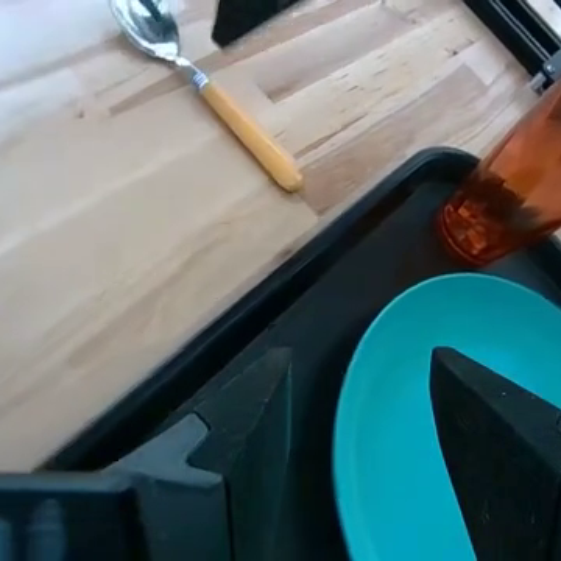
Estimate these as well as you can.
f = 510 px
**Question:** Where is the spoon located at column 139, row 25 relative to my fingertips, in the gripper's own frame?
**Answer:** Left 13.7 centimetres, then up 10.6 centimetres, then forward 29.1 centimetres

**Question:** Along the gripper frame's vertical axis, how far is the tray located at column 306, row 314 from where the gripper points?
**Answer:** Down 7.1 centimetres

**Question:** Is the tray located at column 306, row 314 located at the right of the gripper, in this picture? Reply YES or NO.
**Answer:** NO

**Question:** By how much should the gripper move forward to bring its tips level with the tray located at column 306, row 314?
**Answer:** 19.8 centimetres

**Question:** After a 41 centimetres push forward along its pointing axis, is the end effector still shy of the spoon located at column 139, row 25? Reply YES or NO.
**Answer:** NO

